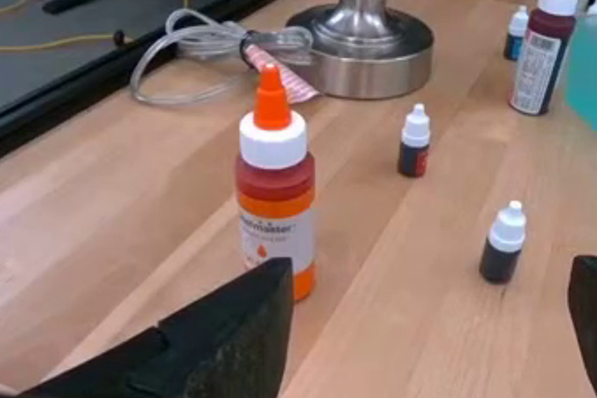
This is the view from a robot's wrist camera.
Input: Relative to the orange-topped bottle near column 277, row 161, is a leftward gripper move in the camera view a move away from or toward it?
Output: Toward.
Input: If you reflected this image in a mirror held along its side edge, would the reflection show the pink-topped bottle near column 550, row 29 to the left or right of the tiny bottle near column 418, row 124?
Output: Left.
Input: Is nudging the orange-topped bottle near column 277, row 161 to the right in the camera frame the way to close the gap between it and the gripper?
Output: Yes.
Input: Suppose someone mistakenly exchanged the positions of the pink-topped bottle near column 550, row 29 and the tiny bottle near column 418, row 124. Would the tiny bottle near column 418, row 124 end up on the right or left of the pink-topped bottle near column 550, row 29 from this camera's view?
Output: Right.
